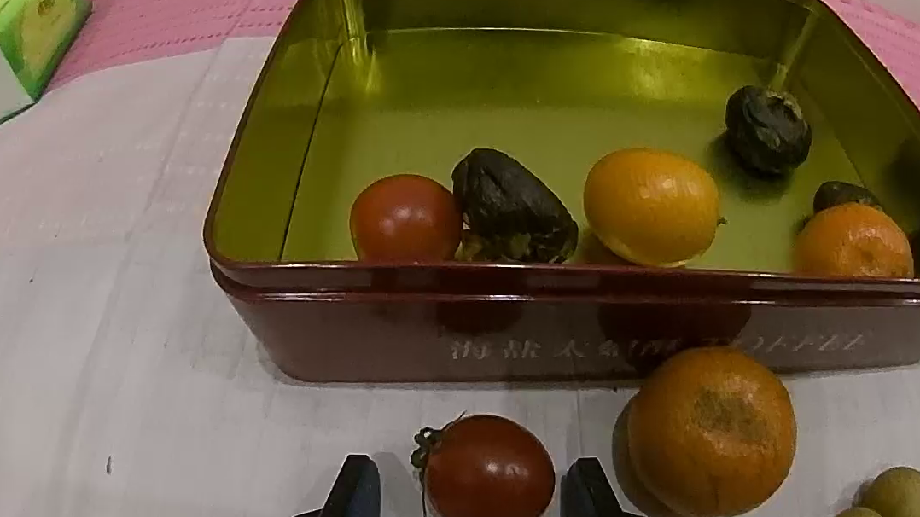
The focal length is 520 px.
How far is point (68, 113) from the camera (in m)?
0.205
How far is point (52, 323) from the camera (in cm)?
14.5
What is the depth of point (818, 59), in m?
0.189
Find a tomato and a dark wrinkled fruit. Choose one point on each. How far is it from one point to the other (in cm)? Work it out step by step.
Tomato: pixel (407, 218), depth ≈ 13.0 cm
Dark wrinkled fruit: pixel (516, 218), depth ≈ 12.7 cm
Gap across the image ≈ 2.7 cm
Depth gap = 13.0 − 12.7 = 0.3 cm
Straight-line distance = √(gap across the image² + depth gap²) = √(2.7² + 0.3²) = 2.7 cm
